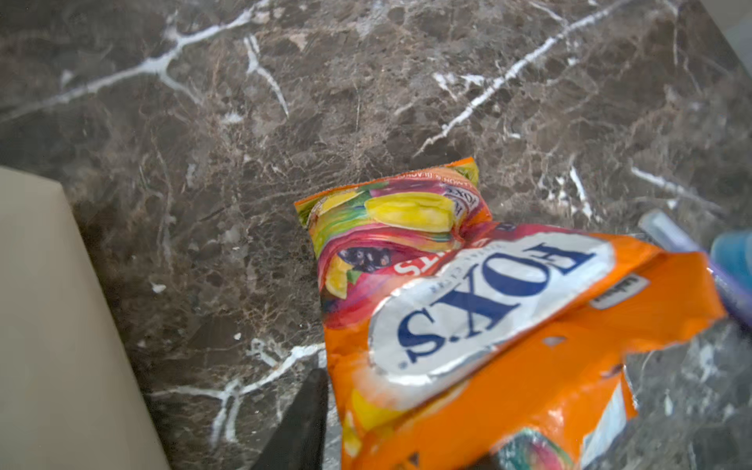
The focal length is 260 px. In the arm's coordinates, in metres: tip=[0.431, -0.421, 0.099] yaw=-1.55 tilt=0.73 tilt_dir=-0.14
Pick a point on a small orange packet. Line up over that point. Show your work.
Small orange packet: at (508, 325)
Going straight down, the gripper lands at: (373, 382)
Offset right in the image ≈ 0.033 m
Offset up in the image ≈ 0.019 m
Image right, in the arm's axes = (cos(yaw), sin(yaw)) = (cos(-1.55), sin(-1.55)) = (0.021, -1.000)
Image up, in the arm's axes = (-sin(yaw), cos(yaw)) = (1.000, 0.021)
Move = offset right · image right + offset up · image up = 0.033 · (0.021, -1.000) + 0.019 · (1.000, 0.021) = (0.020, -0.033) m
Target = tip + move = (0.431, -0.421) + (0.020, -0.033) = (0.451, -0.454) m
Distance to move = √(0.020² + (-0.033)²) = 0.039 m
Already lined up (within 0.02 m)? 0.039 ≥ 0.02, so no
